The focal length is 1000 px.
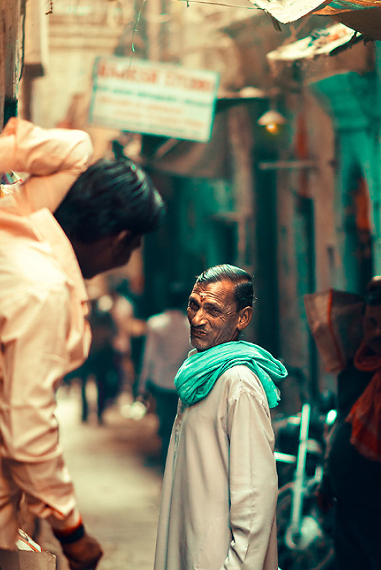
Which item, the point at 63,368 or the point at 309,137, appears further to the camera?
the point at 309,137

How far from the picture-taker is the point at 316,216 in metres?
9.69

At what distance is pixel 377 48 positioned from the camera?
7.29 metres

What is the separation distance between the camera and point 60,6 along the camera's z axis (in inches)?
657

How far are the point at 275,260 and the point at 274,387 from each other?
7.93 m

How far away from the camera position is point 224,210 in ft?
44.3

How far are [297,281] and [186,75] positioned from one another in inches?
131

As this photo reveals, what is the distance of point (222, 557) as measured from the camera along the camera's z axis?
339cm

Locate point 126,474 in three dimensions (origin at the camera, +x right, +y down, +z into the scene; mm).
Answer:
(-676, 2017, 10523)

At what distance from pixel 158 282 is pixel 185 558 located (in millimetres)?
15494

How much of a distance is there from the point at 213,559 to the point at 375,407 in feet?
5.50

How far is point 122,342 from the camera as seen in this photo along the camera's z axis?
17602 mm

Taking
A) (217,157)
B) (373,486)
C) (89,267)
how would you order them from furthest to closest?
1. (217,157)
2. (373,486)
3. (89,267)

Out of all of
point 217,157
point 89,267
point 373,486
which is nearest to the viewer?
point 89,267

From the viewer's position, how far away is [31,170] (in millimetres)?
2878

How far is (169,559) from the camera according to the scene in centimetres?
352

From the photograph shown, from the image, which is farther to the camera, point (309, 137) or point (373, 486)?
point (309, 137)

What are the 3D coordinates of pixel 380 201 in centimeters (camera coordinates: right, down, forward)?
(147, -64, 771)

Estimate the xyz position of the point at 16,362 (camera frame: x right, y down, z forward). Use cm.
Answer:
(-44, 20, 250)

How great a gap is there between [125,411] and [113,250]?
12.8m

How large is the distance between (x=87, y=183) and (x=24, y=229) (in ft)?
0.98

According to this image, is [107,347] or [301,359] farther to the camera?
[107,347]

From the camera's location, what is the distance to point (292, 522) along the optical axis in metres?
6.57
